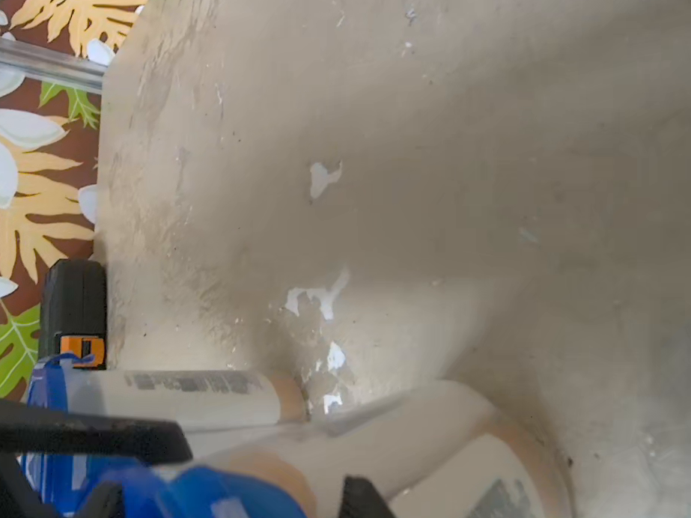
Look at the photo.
How far off is point (380, 308) from point (597, 492)?
a) 4 in
b) 6 in
a
Pick the nearer of point (270, 18) and point (597, 492).
a) point (270, 18)
b) point (597, 492)
b
Seen from the camera, which is farther off, point (624, 474) or point (380, 308)?
a) point (380, 308)
b) point (624, 474)
a
